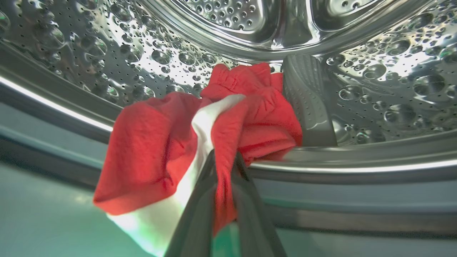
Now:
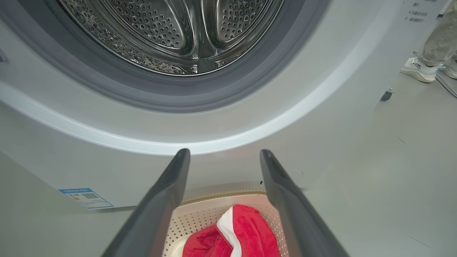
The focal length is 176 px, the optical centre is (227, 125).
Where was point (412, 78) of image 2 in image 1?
out of view
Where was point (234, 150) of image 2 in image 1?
out of view
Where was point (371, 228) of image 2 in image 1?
out of view
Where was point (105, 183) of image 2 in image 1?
out of view
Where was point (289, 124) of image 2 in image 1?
out of view
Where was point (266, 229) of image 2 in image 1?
out of view
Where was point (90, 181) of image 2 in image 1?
out of view
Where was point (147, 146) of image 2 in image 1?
out of view
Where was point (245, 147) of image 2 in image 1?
out of view
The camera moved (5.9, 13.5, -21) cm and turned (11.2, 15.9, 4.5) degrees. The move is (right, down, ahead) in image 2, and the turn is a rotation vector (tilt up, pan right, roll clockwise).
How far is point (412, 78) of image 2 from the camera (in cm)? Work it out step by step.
In image 1: out of view, so can't triangulate
Estimated depth ≈ 92.7 cm
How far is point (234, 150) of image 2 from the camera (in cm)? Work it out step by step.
In image 1: out of view, so can't triangulate
Estimated depth ≈ 29.5 cm
